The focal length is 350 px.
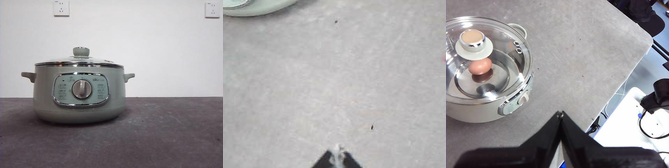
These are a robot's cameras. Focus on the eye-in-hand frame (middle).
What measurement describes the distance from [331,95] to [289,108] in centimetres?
5.5

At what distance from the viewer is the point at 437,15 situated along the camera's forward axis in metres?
0.48

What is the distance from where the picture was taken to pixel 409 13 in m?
0.48

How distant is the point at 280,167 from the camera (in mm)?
405

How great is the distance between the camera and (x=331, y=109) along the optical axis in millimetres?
432

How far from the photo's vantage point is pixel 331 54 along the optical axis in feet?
1.53

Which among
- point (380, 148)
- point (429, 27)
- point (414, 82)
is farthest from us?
point (429, 27)

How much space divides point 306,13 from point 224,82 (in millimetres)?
148

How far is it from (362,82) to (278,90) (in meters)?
0.11

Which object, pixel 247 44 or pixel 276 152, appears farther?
pixel 247 44

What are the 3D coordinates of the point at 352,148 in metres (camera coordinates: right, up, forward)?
(0.020, -0.075, 0.407)

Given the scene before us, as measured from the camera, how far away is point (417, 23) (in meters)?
0.47

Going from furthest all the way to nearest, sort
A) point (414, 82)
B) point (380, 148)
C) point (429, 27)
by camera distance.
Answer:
point (429, 27) → point (414, 82) → point (380, 148)

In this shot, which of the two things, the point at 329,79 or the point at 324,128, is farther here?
the point at 329,79

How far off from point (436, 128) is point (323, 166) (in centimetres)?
32.1

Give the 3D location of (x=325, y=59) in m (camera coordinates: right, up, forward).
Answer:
(-0.012, 0.032, 0.464)

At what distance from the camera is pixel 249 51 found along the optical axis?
480mm

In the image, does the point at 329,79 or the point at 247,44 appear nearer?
the point at 329,79

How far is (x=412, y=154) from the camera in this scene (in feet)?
1.30

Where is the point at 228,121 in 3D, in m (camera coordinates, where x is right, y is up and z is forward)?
(-0.130, -0.046, 0.436)

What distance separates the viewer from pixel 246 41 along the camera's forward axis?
0.49 metres

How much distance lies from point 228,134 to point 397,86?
0.707ft

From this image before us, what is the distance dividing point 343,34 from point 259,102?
144 millimetres
